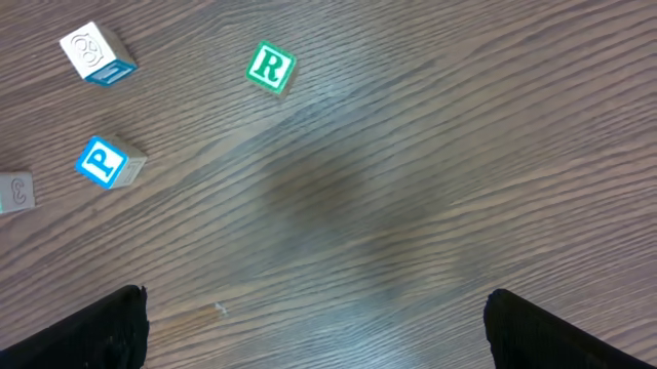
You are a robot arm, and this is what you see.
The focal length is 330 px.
The distance separating the surface at (285,295) and the surface at (62,42) is roughly 10.0 inches.
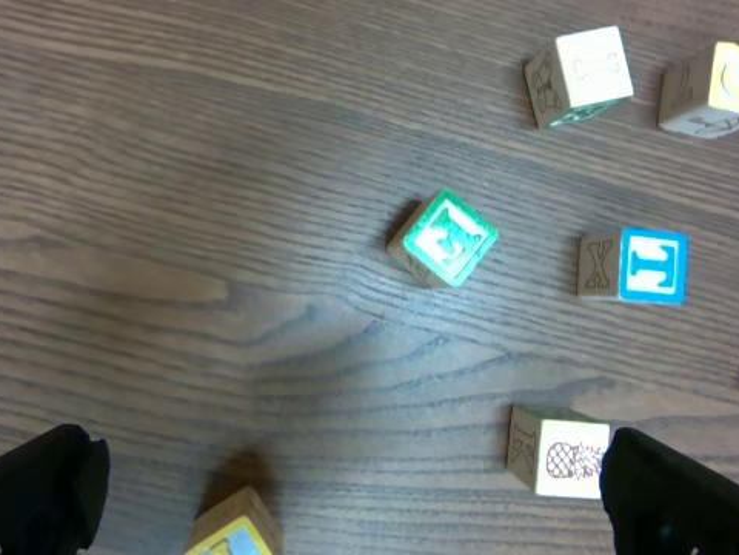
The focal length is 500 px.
The distance separating the surface at (461,168) and the surface at (464,164) is roughly 0.1 inches.
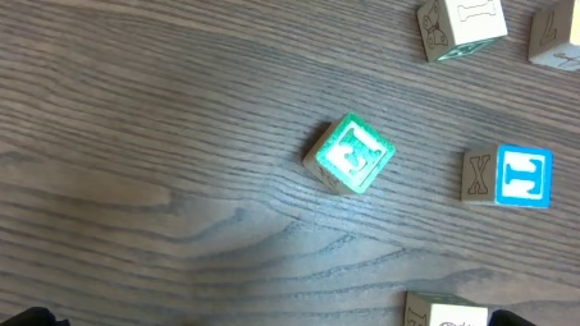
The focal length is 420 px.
The distance separating the surface at (510,235) and the surface at (319,22) is roughly 6.5 inches.
